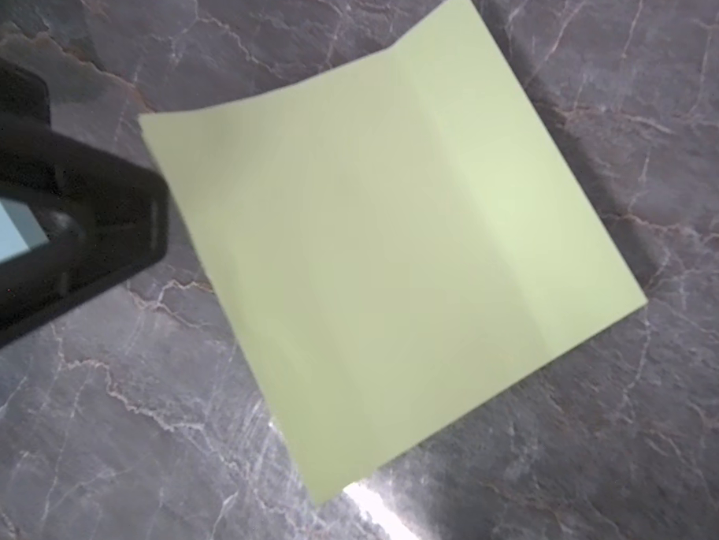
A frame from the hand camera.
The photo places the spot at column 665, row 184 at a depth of 4.4 inches.
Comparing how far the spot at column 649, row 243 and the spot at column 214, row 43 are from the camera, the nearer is the spot at column 649, row 243.
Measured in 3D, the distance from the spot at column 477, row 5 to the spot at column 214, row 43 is 2.9 inches.
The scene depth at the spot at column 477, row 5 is 5.3 inches.
